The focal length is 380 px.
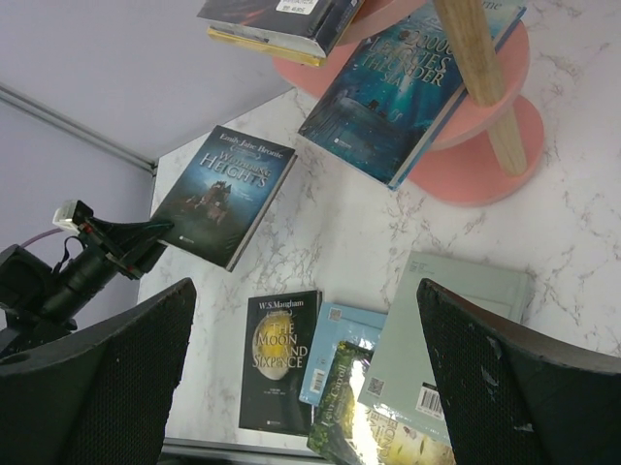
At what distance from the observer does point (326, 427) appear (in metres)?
0.512

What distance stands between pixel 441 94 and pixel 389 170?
3.45 inches

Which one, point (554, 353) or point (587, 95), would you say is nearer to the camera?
point (554, 353)

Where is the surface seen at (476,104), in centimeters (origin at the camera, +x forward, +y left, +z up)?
(36.0, -16.1, 12.4)

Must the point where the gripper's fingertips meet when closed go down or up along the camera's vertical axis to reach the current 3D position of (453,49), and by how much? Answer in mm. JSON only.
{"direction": "up", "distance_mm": 169}

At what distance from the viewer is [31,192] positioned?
0.857 meters

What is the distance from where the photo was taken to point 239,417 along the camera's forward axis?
631 mm

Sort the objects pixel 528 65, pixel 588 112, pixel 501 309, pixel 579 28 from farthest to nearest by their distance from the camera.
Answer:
pixel 579 28 → pixel 588 112 → pixel 501 309 → pixel 528 65

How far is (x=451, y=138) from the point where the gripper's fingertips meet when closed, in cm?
28.8

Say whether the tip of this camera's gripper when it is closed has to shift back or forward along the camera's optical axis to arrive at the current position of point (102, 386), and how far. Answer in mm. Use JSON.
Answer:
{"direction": "back", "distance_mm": 67}

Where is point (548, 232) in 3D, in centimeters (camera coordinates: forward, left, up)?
(46.9, -30.0, 0.0)

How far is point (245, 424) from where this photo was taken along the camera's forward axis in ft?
2.017

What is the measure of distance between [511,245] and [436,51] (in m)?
0.265

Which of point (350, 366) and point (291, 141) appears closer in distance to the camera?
point (350, 366)

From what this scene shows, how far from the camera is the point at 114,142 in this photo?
1.039 metres

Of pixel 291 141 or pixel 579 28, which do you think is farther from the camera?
pixel 291 141

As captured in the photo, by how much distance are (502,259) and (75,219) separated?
0.599 metres

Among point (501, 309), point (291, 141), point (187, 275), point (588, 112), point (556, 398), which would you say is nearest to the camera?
point (556, 398)

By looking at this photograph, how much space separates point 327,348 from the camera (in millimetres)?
562

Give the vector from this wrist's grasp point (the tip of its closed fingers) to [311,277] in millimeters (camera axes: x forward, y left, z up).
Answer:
(502, -8, -55)

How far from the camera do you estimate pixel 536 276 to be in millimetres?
463

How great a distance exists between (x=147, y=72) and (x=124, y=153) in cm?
32.7

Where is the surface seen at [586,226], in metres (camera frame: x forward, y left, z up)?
(0.449, -0.333, 0.008)

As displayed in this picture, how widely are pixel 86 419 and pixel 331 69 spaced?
0.497 metres

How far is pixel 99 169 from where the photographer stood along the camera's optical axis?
100.8 centimetres

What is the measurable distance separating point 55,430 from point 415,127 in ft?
1.185

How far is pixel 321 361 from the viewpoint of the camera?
561mm
